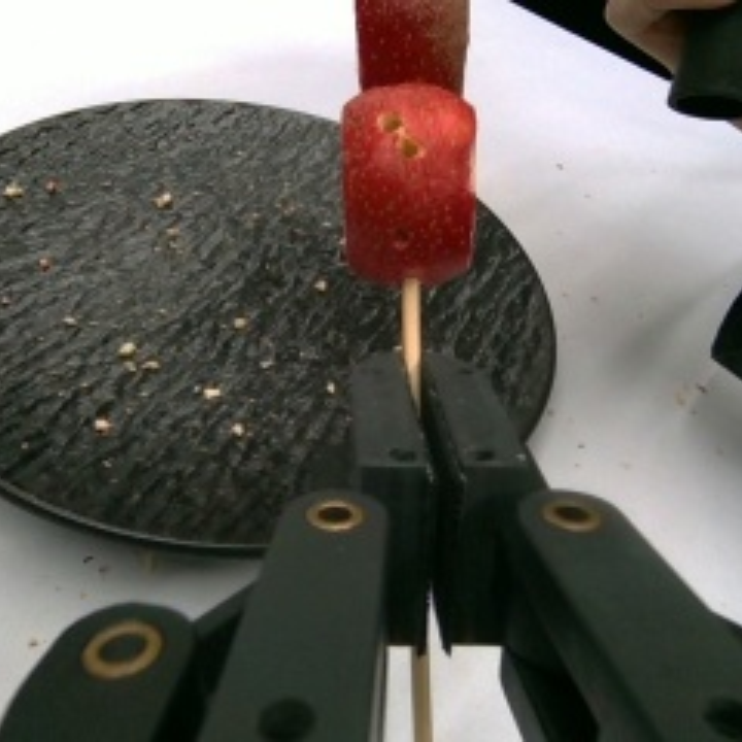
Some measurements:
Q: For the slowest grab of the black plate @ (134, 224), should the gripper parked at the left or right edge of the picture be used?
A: right
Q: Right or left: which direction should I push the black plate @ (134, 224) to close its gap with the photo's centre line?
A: right
